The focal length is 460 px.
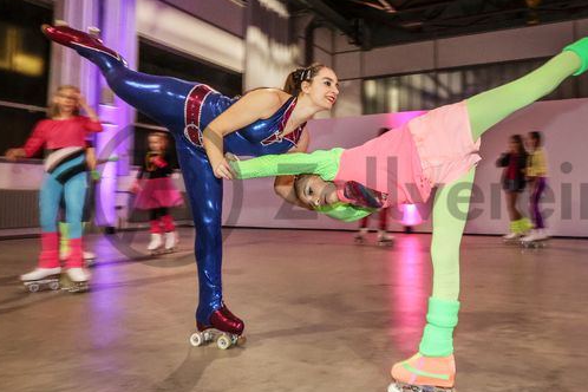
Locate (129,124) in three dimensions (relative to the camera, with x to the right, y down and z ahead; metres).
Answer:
(-2.20, -0.97, 6.54)

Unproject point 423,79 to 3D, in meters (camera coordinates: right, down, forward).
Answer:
(2.87, -2.58, 9.79)

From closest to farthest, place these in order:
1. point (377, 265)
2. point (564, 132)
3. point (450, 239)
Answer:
point (450, 239)
point (377, 265)
point (564, 132)

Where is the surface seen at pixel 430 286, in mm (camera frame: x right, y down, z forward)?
(801, 528, 2595)

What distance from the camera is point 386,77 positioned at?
10.2 meters

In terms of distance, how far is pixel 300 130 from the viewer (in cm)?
168

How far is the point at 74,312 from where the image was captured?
2.22m

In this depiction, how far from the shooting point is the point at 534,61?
28.2 feet

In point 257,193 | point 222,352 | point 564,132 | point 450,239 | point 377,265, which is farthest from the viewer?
point 257,193

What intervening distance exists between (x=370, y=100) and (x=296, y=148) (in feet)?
30.2

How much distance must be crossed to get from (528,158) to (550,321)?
11.8ft

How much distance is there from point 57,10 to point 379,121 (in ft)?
14.5

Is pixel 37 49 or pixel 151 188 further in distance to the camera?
pixel 37 49

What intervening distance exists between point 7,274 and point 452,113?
321cm

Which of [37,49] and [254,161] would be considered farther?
[37,49]

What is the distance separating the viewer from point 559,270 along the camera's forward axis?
3.09 metres

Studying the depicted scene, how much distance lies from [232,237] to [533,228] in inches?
149

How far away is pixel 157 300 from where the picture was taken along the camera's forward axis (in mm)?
2433

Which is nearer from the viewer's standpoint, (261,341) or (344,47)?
(261,341)

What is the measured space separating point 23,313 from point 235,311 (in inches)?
36.5

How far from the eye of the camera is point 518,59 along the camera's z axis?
8713 millimetres

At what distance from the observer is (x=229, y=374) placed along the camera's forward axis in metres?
1.38

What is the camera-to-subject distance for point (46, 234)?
9.29 feet
